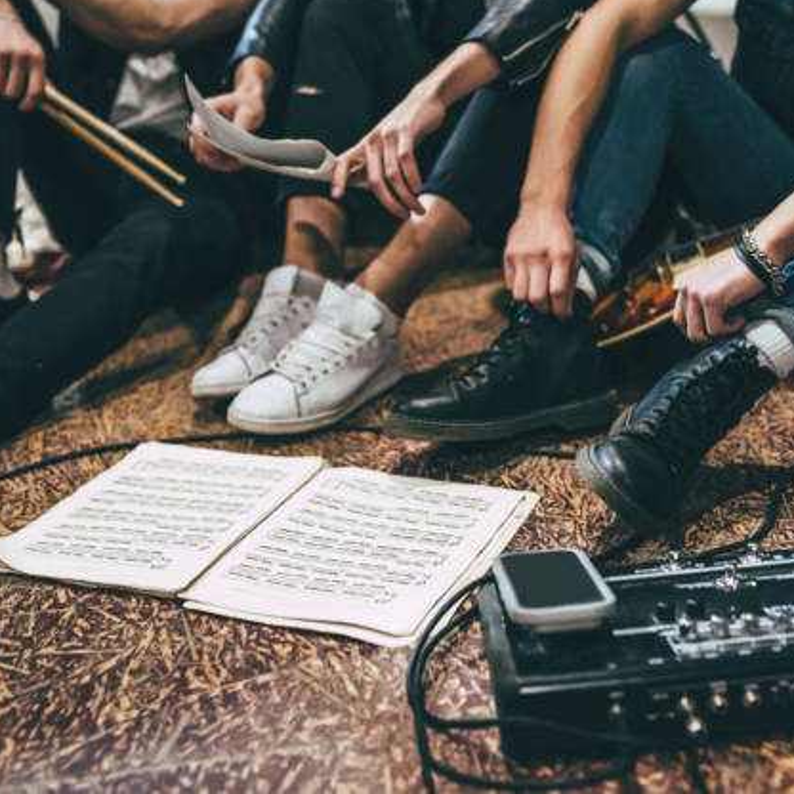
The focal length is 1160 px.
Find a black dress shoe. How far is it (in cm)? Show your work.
Location: (518, 384)
Edge pixels: (386, 432), (596, 355)
Span in pixels = √((596 - 386)² + (432 - 355)²) = 224 px
True span ≈ 24.3 cm
Depth = focal length · true span / span in pixels = 1160 · 24.3 / 224 = 125.8 cm
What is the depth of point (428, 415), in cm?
123.1
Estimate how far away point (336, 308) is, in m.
1.410
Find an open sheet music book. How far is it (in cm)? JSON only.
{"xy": [270, 539], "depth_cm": 112.4}
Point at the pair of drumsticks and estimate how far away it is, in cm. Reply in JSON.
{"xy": [86, 126], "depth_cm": 154.0}
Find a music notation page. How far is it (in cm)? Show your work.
Location: (361, 552)
Edge pixels: (186, 598), (537, 499)
Span in pixels = √((537 - 186)² + (598 - 499)²) = 365 px
True span ≈ 34.6 cm
Depth = focal length · true span / span in pixels = 1160 · 34.6 / 365 = 110.0 cm
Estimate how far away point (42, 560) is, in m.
1.119
